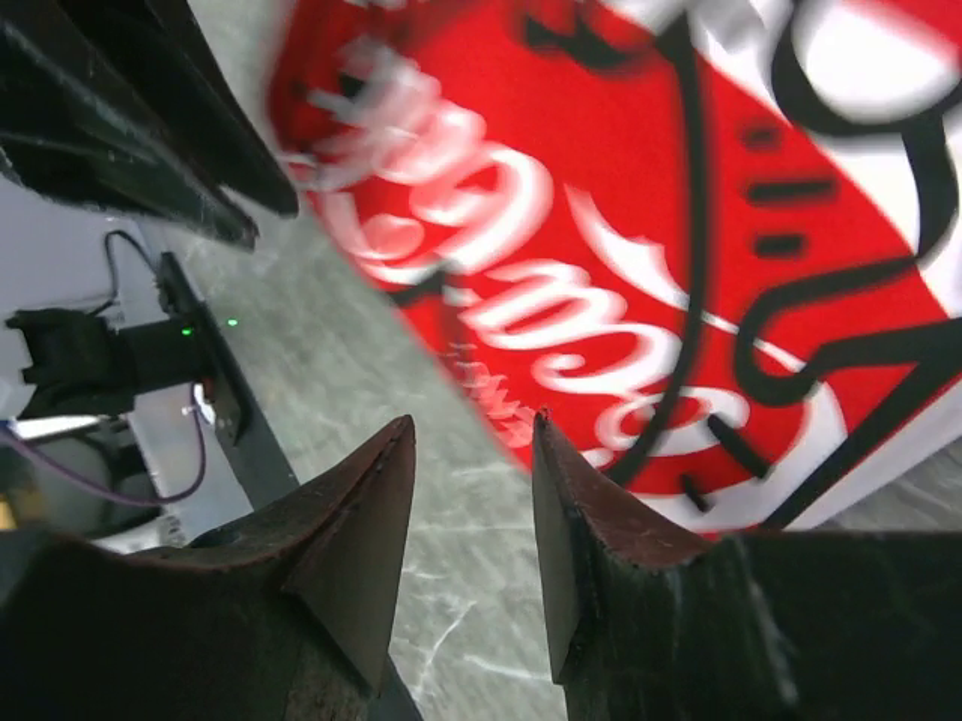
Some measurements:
How far ahead, along the approach direction, is the printed cloth at (600, 254) from the gripper fingers, in centimetres? Number only. 4.9
